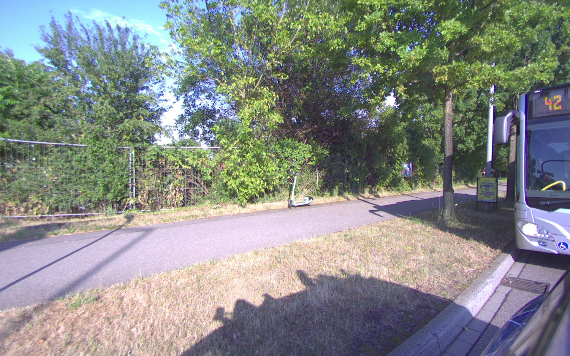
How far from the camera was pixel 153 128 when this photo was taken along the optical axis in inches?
337

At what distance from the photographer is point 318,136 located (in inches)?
509

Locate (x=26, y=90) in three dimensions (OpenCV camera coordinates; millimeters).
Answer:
(-6054, -1914, 7005)

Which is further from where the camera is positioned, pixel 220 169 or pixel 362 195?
pixel 362 195

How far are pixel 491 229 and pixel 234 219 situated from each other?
6.16 meters

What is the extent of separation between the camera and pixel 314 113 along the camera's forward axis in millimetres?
11329

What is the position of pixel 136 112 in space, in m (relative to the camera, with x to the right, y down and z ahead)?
(-4.18, -1.72, 8.49)

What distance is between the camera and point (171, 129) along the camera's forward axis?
9.14 metres

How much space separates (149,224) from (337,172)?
8337mm

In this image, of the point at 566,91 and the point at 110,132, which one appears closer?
the point at 566,91

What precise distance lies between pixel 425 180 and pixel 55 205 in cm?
1953

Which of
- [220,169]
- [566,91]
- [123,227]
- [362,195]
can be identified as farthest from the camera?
[362,195]

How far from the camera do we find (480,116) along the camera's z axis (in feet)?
43.6

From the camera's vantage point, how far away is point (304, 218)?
7.87m

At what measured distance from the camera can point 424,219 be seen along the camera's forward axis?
26.5ft

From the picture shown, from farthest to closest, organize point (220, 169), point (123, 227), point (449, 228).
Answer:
point (220, 169) > point (449, 228) > point (123, 227)

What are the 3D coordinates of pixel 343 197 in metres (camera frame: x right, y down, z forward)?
(2.64, 0.92, 12.49)

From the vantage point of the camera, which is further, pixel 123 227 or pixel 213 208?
pixel 213 208

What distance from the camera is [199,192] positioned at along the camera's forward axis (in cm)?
1037

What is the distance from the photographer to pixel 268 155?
982 centimetres

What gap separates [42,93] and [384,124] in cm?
1327

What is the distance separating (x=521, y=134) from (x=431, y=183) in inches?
673

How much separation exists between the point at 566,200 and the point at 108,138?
1009cm
